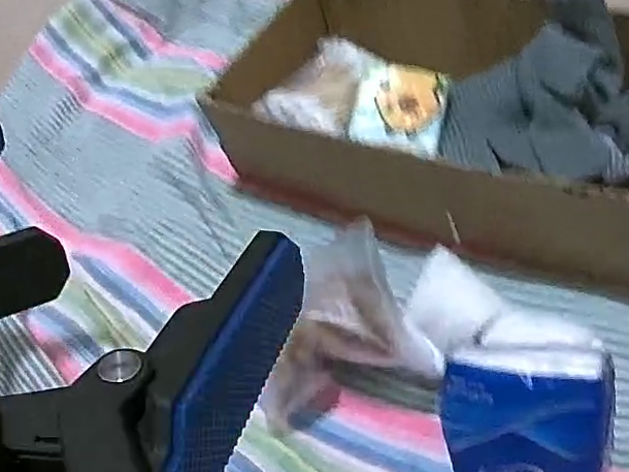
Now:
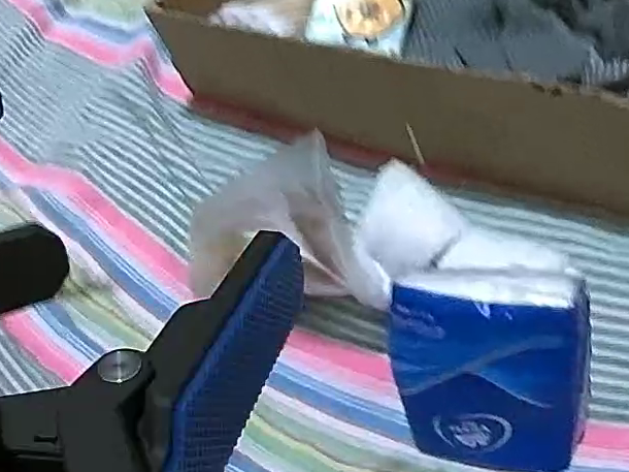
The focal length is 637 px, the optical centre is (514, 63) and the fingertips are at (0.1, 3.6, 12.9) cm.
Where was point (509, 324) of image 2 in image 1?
[548, 392]
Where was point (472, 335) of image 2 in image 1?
[515, 401]
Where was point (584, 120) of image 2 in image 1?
[607, 215]
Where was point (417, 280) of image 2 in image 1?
[467, 355]
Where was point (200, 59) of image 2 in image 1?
[249, 147]
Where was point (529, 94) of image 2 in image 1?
[559, 195]
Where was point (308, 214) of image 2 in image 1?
[365, 297]
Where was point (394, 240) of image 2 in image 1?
[442, 319]
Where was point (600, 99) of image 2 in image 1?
[622, 200]
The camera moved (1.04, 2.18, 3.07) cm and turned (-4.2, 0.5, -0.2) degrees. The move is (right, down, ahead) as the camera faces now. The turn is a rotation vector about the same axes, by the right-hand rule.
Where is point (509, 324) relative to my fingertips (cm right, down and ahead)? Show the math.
In image 1: (548, 392)
Lens distortion: too large to triangulate
Depth by eye ≈ 16.6 cm
Right of the camera ≈ -0.2 cm
Down from the camera ≈ 7.2 cm
Offset = (right, down, depth) − fingertips = (-0.2, 7.2, 16.6) − (0.1, 3.6, 12.9) = (-0.3, 3.6, 3.7) cm
If I closed now, would that point be between the fingertips? no
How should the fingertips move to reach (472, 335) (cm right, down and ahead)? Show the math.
In image 1: (515, 401)
Lens distortion: too large to triangulate
Depth by eye ≈ 16.7 cm
Right of the camera ≈ -1.2 cm
Down from the camera ≈ 7.6 cm
Offset = (right, down, depth) − fingertips = (-1.2, 7.6, 16.7) − (0.1, 3.6, 12.9) = (-1.3, 4.0, 3.8) cm
If I closed now, would that point be between the fingertips? no
